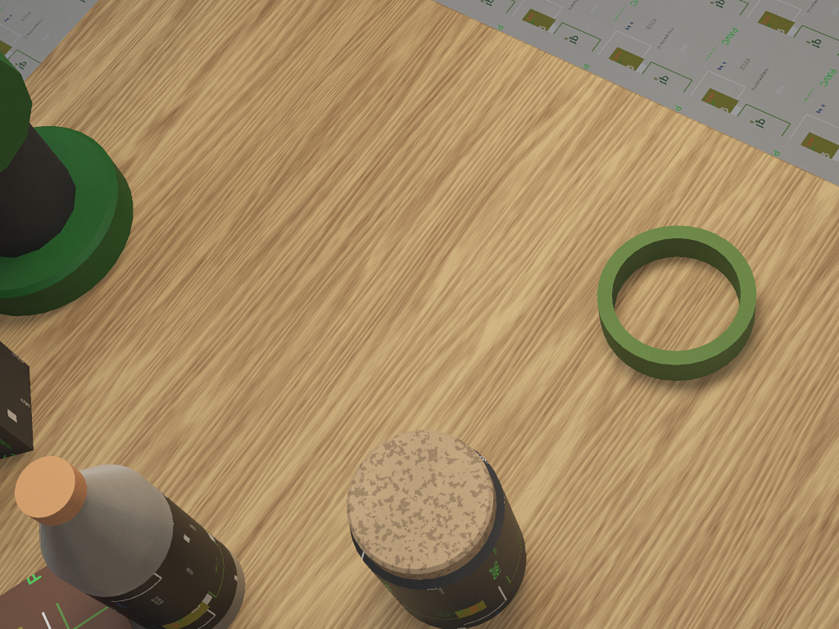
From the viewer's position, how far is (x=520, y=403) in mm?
782

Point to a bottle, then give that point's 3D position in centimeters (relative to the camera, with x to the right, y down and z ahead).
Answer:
(130, 545), at (-14.2, 11.4, 62.9)

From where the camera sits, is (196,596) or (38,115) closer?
(196,596)

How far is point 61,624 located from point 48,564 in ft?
0.373

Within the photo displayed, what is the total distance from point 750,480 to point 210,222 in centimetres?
40.1

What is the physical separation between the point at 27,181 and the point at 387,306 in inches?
9.62

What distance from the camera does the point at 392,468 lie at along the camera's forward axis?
653 millimetres

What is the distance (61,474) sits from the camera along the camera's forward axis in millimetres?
596

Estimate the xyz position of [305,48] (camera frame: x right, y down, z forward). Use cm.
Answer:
(-8.4, -19.5, 93.8)

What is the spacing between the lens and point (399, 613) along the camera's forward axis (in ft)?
2.424

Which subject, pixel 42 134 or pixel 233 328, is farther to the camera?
pixel 42 134

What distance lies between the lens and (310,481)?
78.6cm

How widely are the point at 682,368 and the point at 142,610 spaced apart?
335 mm

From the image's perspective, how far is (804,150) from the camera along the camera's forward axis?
1715 millimetres

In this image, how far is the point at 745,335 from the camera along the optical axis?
0.755 m

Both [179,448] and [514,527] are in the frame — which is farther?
[179,448]

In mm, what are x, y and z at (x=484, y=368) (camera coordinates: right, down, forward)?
(41, 34, 796)

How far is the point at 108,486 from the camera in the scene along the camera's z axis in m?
0.626
